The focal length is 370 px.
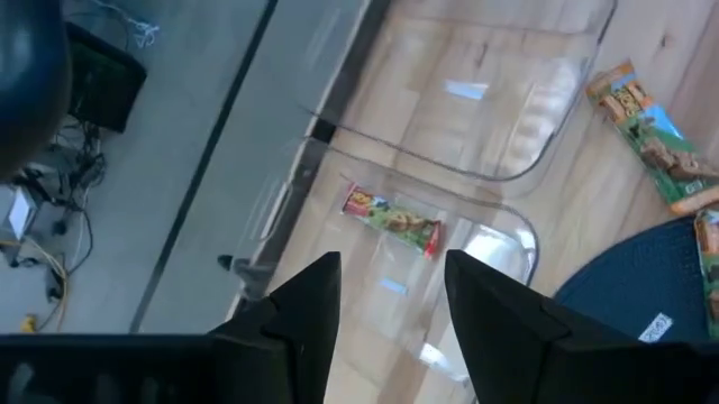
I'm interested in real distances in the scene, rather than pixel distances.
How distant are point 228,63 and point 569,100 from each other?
2.084 meters

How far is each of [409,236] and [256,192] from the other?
1477 millimetres

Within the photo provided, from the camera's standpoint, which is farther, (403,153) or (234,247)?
(234,247)

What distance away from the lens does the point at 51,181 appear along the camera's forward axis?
2.709 metres

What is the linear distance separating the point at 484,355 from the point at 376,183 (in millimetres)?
356

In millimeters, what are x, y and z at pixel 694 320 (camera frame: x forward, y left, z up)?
(272, -252, -87)

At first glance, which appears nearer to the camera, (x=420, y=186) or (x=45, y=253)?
(x=420, y=186)

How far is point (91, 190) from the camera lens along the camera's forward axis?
8.162 ft

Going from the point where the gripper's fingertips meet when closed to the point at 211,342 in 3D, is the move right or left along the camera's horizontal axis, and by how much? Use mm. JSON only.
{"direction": "left", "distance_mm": 25}

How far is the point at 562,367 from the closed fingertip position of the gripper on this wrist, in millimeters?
60

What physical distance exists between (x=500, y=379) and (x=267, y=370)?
48 mm

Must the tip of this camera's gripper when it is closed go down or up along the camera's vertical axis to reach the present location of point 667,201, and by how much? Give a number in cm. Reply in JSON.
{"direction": "up", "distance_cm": 2.3}

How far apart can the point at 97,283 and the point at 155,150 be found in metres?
0.903

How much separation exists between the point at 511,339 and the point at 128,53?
3.240m

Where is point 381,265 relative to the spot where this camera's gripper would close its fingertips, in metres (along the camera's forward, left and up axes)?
(0.295, -0.011, -0.047)

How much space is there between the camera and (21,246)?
2.644 meters

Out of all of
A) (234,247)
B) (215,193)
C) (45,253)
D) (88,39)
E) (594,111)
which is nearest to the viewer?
(594,111)

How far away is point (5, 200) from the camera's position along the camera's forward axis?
2753 millimetres

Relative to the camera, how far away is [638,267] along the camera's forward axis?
0.295 metres

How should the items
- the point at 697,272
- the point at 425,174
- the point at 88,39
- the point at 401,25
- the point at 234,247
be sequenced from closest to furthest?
the point at 697,272
the point at 425,174
the point at 401,25
the point at 234,247
the point at 88,39

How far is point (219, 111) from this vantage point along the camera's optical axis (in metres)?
2.008

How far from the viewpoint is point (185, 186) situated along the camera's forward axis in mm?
2014

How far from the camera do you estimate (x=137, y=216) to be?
217.9 centimetres

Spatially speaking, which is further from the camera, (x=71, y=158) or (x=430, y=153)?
(x=71, y=158)

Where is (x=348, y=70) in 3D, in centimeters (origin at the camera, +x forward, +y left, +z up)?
(46.8, 1.7, 17.5)

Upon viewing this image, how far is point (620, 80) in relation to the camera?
0.320 m

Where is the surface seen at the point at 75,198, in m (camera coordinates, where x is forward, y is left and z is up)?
(2.564, 2.040, 0.055)
